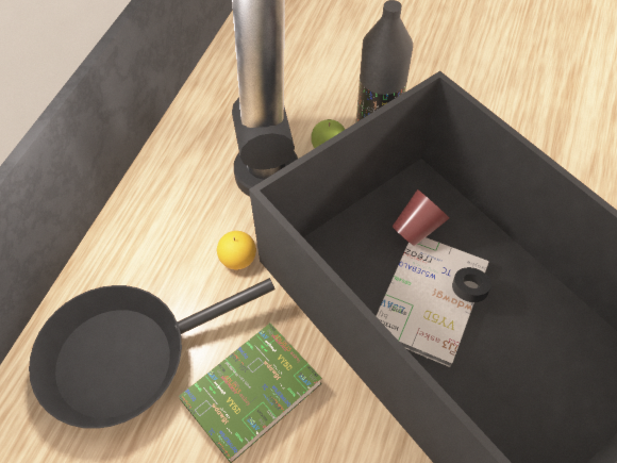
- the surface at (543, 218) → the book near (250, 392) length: 55.7 centimeters.
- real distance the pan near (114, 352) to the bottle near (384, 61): 66.6 centimeters.
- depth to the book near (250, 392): 98.0 centimeters.
